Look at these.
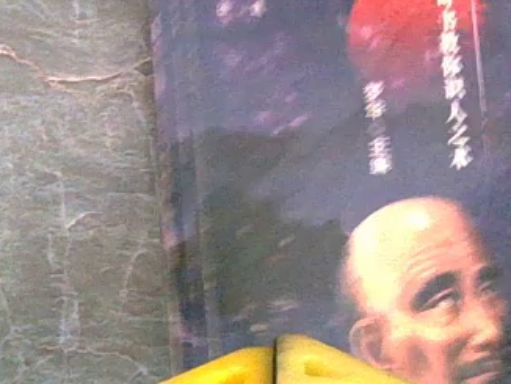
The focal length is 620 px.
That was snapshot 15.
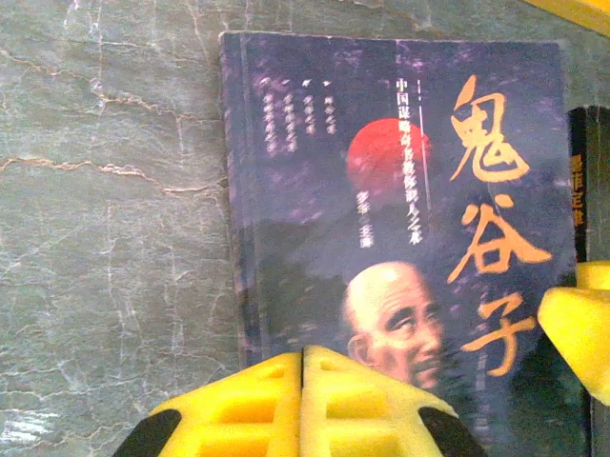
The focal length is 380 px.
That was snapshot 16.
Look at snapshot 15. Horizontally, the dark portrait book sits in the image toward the right.
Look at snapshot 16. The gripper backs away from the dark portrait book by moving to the left.
